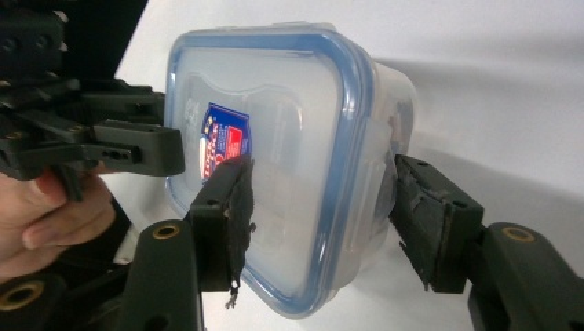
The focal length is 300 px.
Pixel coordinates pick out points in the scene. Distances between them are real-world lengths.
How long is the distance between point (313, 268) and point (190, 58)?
0.103 m

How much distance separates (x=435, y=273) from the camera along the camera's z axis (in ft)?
0.239

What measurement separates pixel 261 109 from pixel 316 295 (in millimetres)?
54

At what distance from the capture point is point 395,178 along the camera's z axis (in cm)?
9.4

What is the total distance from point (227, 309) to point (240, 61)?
0.145 m

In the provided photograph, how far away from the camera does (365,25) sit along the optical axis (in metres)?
0.167

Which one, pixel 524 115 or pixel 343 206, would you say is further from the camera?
pixel 524 115

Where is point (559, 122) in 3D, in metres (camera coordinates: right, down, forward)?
(0.091, -0.015, 0.101)

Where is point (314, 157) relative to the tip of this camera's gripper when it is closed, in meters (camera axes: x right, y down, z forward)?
(-0.003, -0.008, -0.038)

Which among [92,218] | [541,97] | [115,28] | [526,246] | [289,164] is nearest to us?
[526,246]

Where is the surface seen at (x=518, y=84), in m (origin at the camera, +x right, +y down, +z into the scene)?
(0.085, -0.030, 0.111)

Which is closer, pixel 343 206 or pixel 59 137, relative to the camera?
pixel 343 206

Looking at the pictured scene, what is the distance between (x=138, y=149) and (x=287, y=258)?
96 millimetres

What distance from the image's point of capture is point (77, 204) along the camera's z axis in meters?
0.193

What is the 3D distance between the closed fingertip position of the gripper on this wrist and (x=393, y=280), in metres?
0.053

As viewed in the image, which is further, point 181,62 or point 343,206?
point 181,62

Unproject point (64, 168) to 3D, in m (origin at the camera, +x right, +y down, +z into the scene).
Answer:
(-0.122, 0.002, 0.160)

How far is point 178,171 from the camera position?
0.141m

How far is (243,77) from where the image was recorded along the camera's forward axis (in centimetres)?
9.7

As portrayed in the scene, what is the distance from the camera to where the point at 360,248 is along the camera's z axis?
80 mm

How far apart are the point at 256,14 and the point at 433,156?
0.190 metres

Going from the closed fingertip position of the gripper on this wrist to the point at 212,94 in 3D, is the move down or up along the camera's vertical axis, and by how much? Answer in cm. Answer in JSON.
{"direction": "up", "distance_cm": 3.3}

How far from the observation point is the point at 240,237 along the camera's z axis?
7.8 cm

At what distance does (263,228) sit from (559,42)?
0.404 ft

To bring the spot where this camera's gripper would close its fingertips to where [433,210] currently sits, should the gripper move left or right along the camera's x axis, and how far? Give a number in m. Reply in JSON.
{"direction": "right", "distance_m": 0.026}

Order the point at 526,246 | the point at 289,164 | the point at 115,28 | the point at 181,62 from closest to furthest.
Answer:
the point at 526,246 → the point at 289,164 → the point at 181,62 → the point at 115,28

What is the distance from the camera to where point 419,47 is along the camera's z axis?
142 mm
